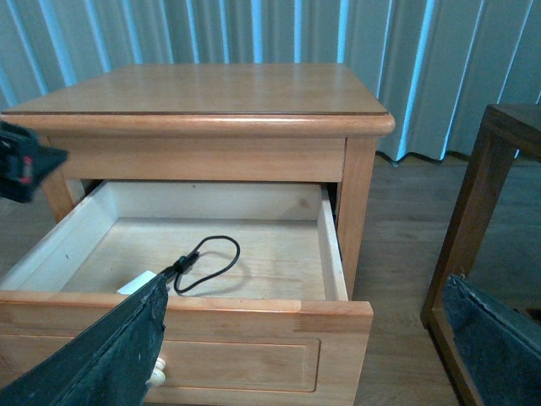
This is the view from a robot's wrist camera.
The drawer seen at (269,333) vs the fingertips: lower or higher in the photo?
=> Lower.
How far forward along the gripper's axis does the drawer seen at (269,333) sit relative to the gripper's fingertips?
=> 10.9 centimetres.
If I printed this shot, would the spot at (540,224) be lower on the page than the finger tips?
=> No.
